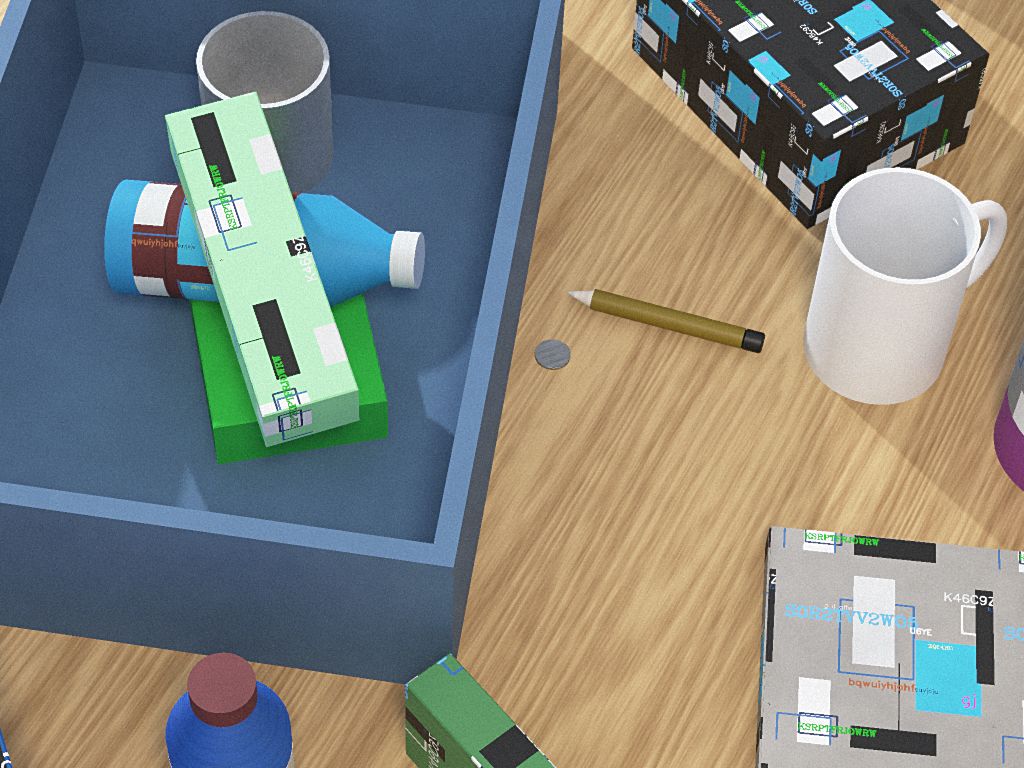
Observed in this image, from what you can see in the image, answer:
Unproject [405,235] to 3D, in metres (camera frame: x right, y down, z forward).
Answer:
(-0.056, -0.079, 1.272)

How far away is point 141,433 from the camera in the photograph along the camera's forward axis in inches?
51.20

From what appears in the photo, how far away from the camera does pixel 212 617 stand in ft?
3.913

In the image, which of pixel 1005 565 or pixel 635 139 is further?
pixel 635 139

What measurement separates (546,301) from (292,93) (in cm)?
20.4

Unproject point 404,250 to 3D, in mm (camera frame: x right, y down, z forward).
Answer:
(-57, -70, 1266)

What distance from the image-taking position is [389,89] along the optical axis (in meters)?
1.439

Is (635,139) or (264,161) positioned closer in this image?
(264,161)

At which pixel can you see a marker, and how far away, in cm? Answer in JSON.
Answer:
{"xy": [672, 319], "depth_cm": 134.7}

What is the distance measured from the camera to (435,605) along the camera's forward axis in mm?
1151

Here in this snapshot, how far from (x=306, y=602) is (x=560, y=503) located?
17.8cm

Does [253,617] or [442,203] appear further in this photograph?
[442,203]

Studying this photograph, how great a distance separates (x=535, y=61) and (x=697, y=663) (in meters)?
0.339

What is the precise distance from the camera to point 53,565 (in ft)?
3.852

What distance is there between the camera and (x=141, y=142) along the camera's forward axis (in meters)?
1.422

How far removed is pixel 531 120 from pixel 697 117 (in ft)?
0.643

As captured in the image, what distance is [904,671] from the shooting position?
1211 mm

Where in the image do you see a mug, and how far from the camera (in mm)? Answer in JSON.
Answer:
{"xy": [277, 74], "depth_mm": 1415}

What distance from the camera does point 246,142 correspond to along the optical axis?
1.236m
